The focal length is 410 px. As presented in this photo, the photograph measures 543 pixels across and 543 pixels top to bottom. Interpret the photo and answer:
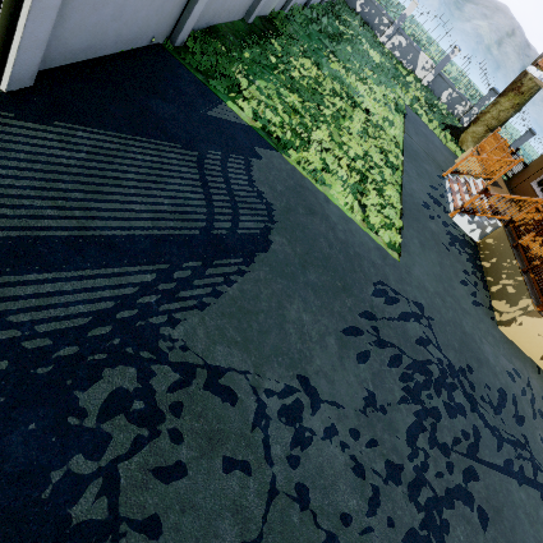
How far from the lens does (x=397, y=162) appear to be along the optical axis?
10.5 metres

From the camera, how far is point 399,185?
31.7 ft

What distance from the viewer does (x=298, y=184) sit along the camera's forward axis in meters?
6.33

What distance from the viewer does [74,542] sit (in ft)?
7.45

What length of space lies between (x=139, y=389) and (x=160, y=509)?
78cm

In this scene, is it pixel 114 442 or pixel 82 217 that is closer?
pixel 114 442

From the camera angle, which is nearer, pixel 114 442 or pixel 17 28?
pixel 114 442

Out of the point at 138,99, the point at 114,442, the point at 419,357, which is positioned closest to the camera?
the point at 114,442

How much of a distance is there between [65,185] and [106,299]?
1140 millimetres

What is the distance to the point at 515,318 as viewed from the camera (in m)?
8.13

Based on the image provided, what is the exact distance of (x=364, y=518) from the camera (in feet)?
11.7

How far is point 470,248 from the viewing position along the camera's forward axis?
409 inches

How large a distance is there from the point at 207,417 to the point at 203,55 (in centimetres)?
605

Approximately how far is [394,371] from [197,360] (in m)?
2.78

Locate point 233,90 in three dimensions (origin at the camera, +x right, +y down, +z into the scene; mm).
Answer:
(-631, -3027, 6773)

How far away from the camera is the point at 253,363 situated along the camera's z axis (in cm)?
376

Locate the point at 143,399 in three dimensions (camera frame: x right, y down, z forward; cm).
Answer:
(-90, 90, 294)

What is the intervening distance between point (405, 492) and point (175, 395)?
8.42 feet

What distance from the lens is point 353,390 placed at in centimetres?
441

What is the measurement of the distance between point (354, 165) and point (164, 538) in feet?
23.9

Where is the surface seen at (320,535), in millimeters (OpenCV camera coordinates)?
(380, 2048, 3199)

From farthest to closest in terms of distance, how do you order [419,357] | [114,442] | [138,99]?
[419,357] > [138,99] > [114,442]

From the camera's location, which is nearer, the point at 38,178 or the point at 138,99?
the point at 38,178
